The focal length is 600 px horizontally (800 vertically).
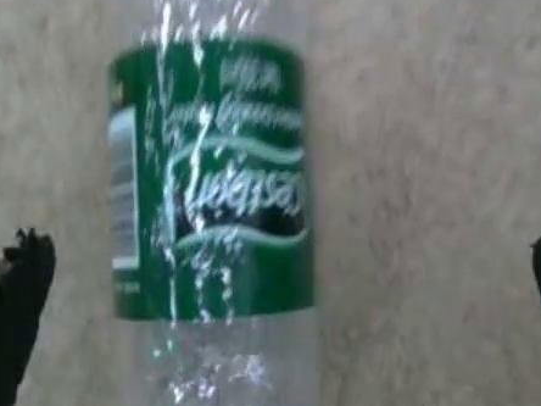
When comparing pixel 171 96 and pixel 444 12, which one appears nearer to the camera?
pixel 171 96

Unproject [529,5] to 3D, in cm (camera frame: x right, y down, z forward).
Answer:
(9.1, -5.2, 21.6)

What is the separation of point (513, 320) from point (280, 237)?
9.7 centimetres

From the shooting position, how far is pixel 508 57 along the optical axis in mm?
213

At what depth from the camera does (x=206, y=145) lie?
14.1cm

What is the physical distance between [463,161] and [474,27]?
0.037m

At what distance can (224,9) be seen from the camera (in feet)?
0.480

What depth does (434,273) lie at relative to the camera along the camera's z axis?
201mm

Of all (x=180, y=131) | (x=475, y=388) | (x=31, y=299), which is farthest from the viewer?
(x=475, y=388)

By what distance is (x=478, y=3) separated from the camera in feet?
0.707

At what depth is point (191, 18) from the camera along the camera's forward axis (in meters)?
0.144

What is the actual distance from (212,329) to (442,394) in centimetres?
9.2

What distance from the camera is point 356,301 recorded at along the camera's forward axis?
0.199 meters

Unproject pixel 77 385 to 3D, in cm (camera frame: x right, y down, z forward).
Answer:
(-6.5, 4.6, 19.4)

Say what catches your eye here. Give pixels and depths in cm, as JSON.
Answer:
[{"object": "beige-brown carpet floor", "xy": [517, 38], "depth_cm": 21.4}, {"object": "green label", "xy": [210, 221], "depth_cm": 14.0}]

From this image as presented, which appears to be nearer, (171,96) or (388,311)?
(171,96)

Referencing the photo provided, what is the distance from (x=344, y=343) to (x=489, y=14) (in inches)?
3.99

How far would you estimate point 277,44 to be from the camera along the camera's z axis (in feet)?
0.494
